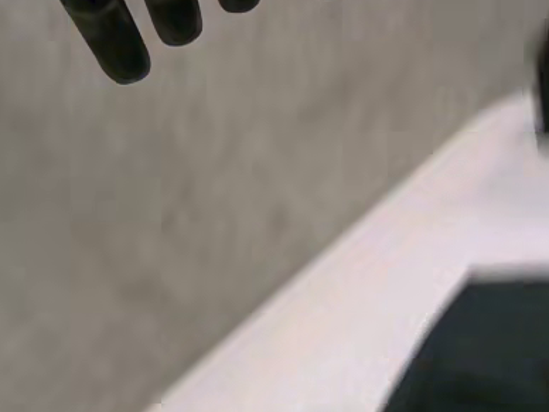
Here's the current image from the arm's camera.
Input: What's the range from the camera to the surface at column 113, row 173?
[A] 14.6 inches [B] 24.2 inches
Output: [B]
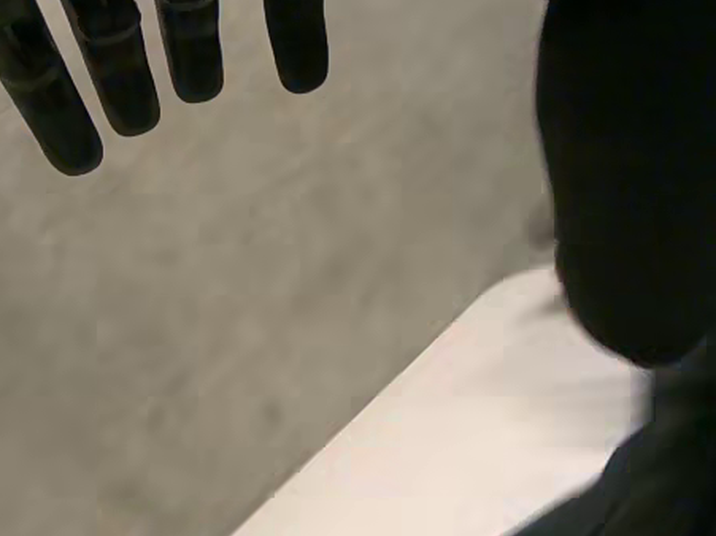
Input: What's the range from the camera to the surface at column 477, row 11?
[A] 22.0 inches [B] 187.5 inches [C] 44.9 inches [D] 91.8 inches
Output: [C]
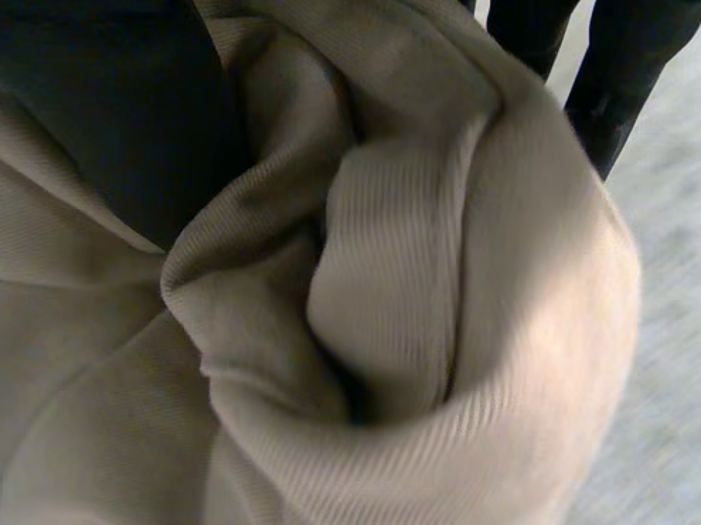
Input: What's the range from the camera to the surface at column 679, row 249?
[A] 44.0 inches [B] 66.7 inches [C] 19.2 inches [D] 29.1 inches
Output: [C]
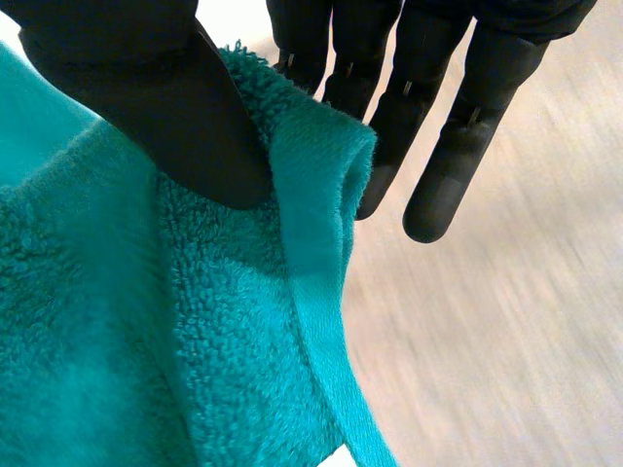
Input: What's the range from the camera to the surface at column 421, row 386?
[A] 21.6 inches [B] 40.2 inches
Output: [A]
